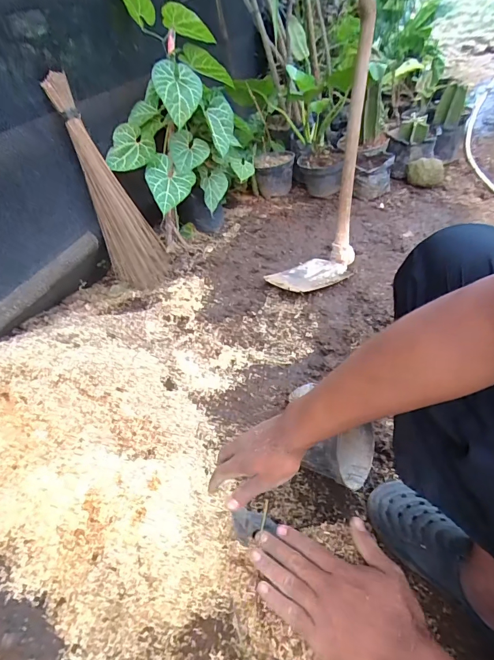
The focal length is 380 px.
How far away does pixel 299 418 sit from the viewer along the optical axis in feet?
1.387

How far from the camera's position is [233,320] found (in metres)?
1.061

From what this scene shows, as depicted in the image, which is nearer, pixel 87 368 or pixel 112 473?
pixel 112 473

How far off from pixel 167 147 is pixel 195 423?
90.5 centimetres

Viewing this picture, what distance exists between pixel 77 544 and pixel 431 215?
55.26 inches

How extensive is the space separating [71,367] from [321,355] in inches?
21.27

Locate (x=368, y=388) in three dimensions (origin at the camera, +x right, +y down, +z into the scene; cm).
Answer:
(11.1, 5.3, 35.3)

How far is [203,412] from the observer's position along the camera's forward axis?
0.828 metres

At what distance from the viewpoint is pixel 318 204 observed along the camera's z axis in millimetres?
1555

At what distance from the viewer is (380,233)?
130.6cm

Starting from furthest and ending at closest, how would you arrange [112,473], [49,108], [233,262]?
[233,262], [49,108], [112,473]

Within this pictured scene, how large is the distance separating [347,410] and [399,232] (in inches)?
43.71

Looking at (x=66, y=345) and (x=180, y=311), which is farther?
(x=180, y=311)

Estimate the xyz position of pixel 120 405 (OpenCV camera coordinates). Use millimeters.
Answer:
(-248, 148, 755)

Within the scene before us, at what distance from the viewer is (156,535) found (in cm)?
57.8

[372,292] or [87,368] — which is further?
[372,292]

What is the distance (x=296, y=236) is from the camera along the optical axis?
1.379m

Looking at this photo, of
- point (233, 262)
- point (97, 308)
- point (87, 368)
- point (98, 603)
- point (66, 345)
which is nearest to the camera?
point (98, 603)

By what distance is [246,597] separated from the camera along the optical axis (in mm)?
551

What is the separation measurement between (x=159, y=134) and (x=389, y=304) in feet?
2.864

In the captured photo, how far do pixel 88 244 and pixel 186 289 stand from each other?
0.990 ft

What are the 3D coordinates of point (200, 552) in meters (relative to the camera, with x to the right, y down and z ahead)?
(-0.070, 0.337, 0.583)

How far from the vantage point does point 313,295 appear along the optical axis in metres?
1.080
